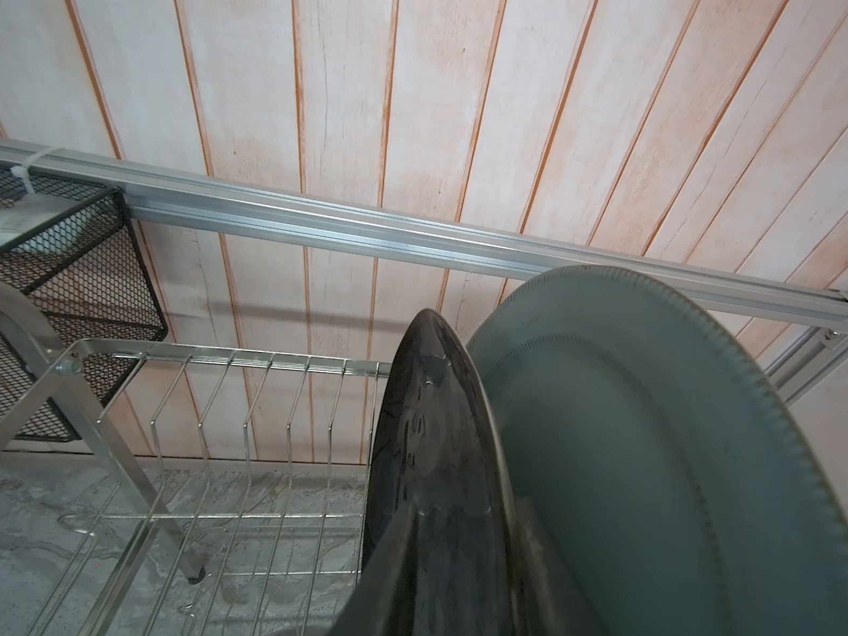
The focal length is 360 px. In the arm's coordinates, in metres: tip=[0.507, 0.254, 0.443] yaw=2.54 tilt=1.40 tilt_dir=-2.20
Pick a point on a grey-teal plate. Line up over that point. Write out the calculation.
Grey-teal plate: at (659, 429)
Where the gripper would land: (461, 520)
Error right in the picture ≈ 0.057 m
Error up in the picture ≈ 0.021 m
Picture right, in the arm's axes = (cos(yaw), sin(yaw)) = (cos(2.54), sin(2.54)) = (-0.824, 0.566)
Picture up, in the arm's axes = (-sin(yaw), cos(yaw)) = (-0.566, -0.824)
Move = error right × picture right + error up × picture up = 0.057 × (-0.824, 0.566) + 0.021 × (-0.566, -0.824) = (-0.059, 0.015) m
New position = tip + move = (0.507, 0.254) + (-0.059, 0.015) = (0.448, 0.269) m
Length of the move = √((-0.059)² + 0.015²) = 0.061 m
Lined up before the move (within 0.02 m)? 0.061 ≥ 0.02, so no
